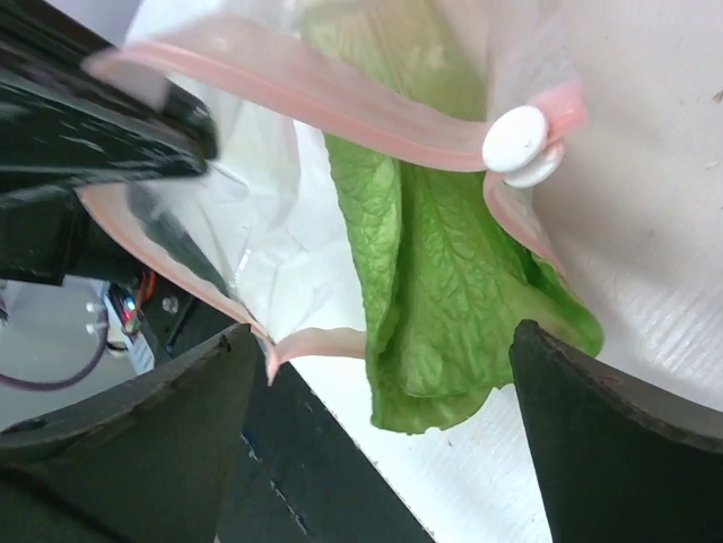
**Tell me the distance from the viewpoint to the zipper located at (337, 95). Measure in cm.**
10.7

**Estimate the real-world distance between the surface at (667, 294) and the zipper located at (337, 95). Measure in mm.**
160

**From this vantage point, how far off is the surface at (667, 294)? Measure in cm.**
18.9

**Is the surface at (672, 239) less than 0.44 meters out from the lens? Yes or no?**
Yes.

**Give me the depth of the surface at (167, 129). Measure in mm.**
109

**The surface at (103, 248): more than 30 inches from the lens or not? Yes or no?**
No.

